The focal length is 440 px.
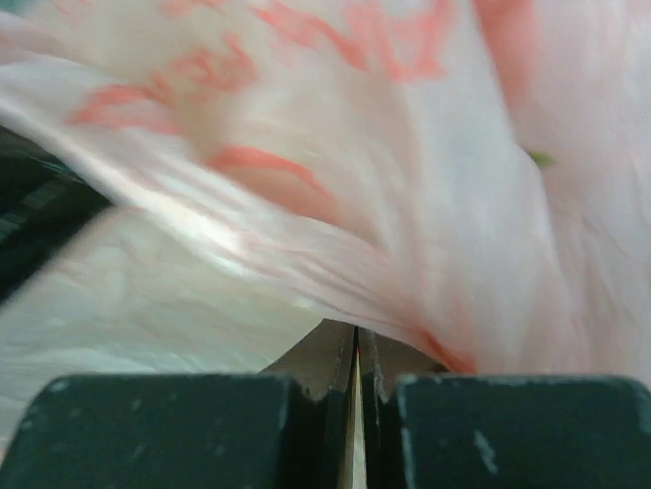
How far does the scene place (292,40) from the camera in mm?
158

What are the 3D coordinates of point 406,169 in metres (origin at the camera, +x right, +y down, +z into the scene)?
(0.027, -0.024, 0.142)

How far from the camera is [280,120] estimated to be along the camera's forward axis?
15.6 centimetres

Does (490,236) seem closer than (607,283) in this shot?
Yes

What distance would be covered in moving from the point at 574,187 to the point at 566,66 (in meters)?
0.047

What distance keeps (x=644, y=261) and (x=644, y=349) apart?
0.108 ft

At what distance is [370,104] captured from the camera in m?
0.147

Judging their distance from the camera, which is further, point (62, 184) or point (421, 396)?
point (62, 184)

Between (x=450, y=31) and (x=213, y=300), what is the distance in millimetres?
129

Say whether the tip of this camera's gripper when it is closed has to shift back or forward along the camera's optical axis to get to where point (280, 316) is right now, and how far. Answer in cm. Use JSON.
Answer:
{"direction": "forward", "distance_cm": 2.4}

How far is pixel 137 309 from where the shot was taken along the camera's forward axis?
173 mm

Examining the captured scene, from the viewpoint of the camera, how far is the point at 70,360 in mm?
174

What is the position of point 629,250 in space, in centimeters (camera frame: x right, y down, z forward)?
(11.5, 0.2, 15.6)

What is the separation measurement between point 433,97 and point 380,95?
18 mm

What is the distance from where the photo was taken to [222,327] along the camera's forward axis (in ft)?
0.568

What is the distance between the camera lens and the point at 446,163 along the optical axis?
13.9 cm

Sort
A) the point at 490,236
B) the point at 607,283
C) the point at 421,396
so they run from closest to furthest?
the point at 421,396, the point at 490,236, the point at 607,283

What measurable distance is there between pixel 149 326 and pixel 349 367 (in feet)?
0.373

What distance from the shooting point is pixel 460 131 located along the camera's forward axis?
0.139 m

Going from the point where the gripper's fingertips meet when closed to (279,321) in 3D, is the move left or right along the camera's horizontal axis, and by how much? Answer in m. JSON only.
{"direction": "left", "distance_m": 0.029}

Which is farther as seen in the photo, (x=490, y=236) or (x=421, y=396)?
(x=490, y=236)

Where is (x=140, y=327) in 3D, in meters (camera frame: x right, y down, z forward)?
(-0.070, 0.032, 0.173)

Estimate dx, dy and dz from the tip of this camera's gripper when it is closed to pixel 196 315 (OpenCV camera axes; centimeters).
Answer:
(-6.1, 1.0, 2.5)

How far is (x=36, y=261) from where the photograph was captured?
154 millimetres

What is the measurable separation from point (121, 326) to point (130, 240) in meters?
0.033

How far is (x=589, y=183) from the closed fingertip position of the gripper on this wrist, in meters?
0.098

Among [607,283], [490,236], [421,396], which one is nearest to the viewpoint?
[421,396]
